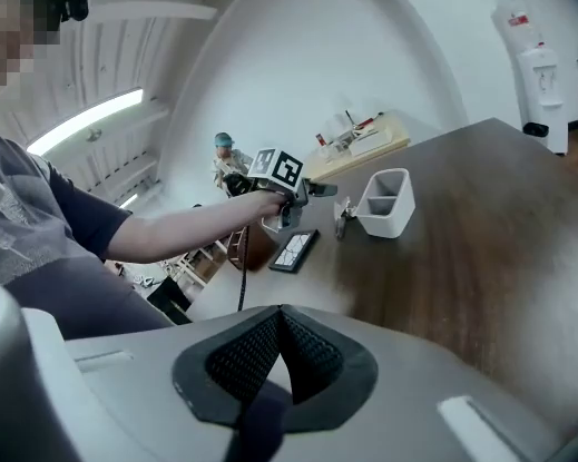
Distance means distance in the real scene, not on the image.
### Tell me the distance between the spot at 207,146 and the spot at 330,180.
243.4 centimetres

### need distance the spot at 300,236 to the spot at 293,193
23.4 centimetres

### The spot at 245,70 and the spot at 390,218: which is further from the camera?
The spot at 245,70

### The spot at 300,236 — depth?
53.2 centimetres

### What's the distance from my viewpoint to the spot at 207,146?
234.9 centimetres

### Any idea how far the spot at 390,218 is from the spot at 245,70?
212.0 centimetres

